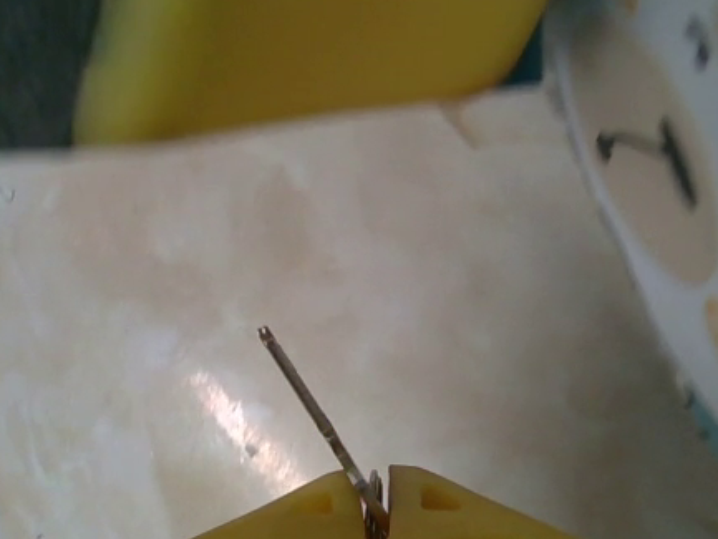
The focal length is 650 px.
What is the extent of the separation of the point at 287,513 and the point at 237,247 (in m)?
0.085

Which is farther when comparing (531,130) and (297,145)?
(297,145)

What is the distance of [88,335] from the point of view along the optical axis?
0.167 metres

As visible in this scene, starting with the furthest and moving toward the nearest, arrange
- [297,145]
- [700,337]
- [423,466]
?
[297,145] > [423,466] > [700,337]

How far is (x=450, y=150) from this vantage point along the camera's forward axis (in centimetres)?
13.6

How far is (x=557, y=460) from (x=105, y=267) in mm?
118

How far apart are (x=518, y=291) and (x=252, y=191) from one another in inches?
2.59

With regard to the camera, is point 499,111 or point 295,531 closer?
point 295,531

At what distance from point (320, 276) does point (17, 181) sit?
0.100 m

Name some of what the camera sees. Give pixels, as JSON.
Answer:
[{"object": "key", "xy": [314, 405]}]

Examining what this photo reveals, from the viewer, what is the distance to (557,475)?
0.396 ft

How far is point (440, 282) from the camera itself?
13.4cm

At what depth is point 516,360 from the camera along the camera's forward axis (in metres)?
0.126

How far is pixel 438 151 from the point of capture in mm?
137

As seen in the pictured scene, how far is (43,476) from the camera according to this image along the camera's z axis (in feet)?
0.548

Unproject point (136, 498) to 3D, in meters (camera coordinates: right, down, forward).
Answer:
(-0.053, 0.054, 0.155)

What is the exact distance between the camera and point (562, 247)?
12.5cm

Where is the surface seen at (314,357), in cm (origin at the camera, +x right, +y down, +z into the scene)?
(-1.0, 1.9, 14.2)
